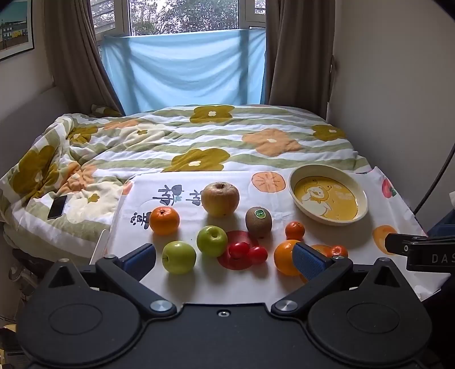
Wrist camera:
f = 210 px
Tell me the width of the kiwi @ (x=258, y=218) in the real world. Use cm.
Edge to edge, the kiwi @ (x=258, y=218) spans 4.8 centimeters.
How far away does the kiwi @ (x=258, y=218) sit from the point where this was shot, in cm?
The depth of the kiwi @ (x=258, y=218) is 37.4 centimeters.
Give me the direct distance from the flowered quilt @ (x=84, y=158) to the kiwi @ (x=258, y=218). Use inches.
A straight line from the flowered quilt @ (x=84, y=158) to the kiwi @ (x=258, y=218) would be 40.2 inches long.
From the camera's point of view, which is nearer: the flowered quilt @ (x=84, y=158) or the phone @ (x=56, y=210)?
Of the flowered quilt @ (x=84, y=158) and the phone @ (x=56, y=210), the one in front from the camera's view is the phone.
